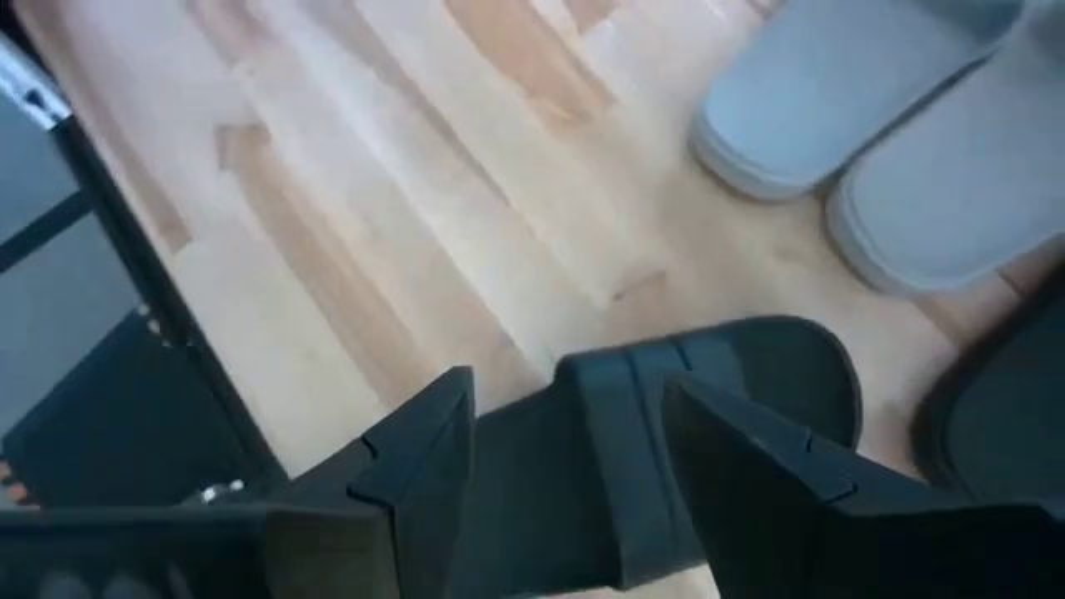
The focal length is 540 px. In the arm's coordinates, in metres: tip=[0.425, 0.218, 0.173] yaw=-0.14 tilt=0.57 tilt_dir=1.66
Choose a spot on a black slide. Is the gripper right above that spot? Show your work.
Black slide: at (699, 423)
Going straight down, the gripper lands at: (598, 401)
Gap right in the image ≈ 0.020 m
Gap up in the image ≈ -0.005 m
Image right, in the arm's axes = (cos(yaw), sin(yaw)) = (cos(-0.14), sin(-0.14)) = (0.990, -0.140)
Image up, in the arm's axes = (-sin(yaw), cos(yaw)) = (0.140, 0.990)
Move = gap right · image right + gap up · image up = 0.020 · (0.990, -0.140) + (-0.005) · (0.140, 0.990) = (0.019, -0.008) m
Goal = tip + move = (0.425, 0.218) + (0.019, -0.008) = (0.444, 0.210) m
Length of the move = √(0.019² + (-0.008)²) = 0.021 m
Lined up (within 0.02 m)? 0.021 ≥ 0.02, so no
